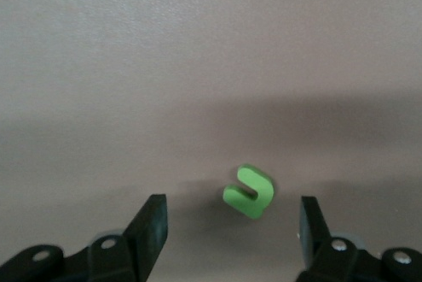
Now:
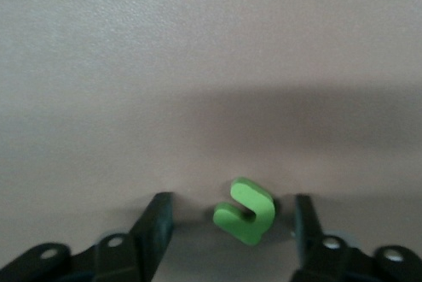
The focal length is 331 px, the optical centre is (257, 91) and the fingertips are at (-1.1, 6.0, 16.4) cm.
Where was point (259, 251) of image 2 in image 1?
[261, 222]
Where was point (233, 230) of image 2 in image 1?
[239, 206]
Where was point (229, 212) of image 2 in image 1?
[236, 192]
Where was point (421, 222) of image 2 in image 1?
[394, 201]
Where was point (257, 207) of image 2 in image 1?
[259, 187]
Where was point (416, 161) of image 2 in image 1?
[390, 151]
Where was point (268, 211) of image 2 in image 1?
[268, 190]
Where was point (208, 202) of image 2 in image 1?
[218, 184]
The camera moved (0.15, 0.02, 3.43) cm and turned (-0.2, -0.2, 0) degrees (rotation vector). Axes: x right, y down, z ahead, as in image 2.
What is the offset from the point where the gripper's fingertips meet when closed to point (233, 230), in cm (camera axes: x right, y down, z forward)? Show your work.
In image 1: (239, 206)
Lens distortion: small
With the camera's turn undone = (239, 206) rotated by (0.2, 0.2, 0) degrees = (240, 205)
Shift in y = 205 - 230 = -25 px
Pixels from centre = 205 - 91 = 114 px
Depth = (focal length * move down - pixels from centre * move ahead) / shift = (331 * 0.02 - 114 * 3.43) / (-25) = (6.62 - 391.02) / (-25) = -384.4 / (-25) = 15.4 cm
Right of the camera = (x - centre x) * depth / focal length = (233 - 257) * 15.4 / 331 = -1.1 cm
Down from the camera = (y - centre y) * depth / focal length = (230 - 91) * 15.4 / 331 = 6.5 cm
Offset = (right, down, depth) - fingertips = (-1.1, 6.5, 15.4) - (-1.1, 6.0, 16.4) = (0.0, 0.5, -1.0) cm
If I closed now, would that point be between the fingertips? yes
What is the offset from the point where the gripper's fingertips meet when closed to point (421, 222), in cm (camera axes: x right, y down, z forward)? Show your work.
In image 1: (394, 201)
Lens distortion: small
With the camera's turn undone = (394, 201) rotated by (0.2, 0.2, 0) degrees = (395, 200)
Shift in x = 395 - 421 = -26 px
Pixels from centre = 395 - 257 = 138 px
Depth = (focal length * move right - pixels from centre * move ahead) / shift = (331 * 0.15 - 138 * 3.43) / (-26) = (49.65 - 473.34) / (-26) = -423.69 / (-26) = 16.3 cm
Right of the camera = (x - centre x) * depth / focal length = (421 - 257) * 16.3 / 331 = 8.1 cm
Down from the camera = (y - centre y) * depth / focal length = (222 - 91) * 16.3 / 331 = 6.5 cm
Offset = (right, down, depth) - fingertips = (8.1, 6.5, 16.3) - (-1.1, 6.0, 16.4) = (9.2, 0.5, -0.1) cm
If I closed now, would that point be between the fingertips? no
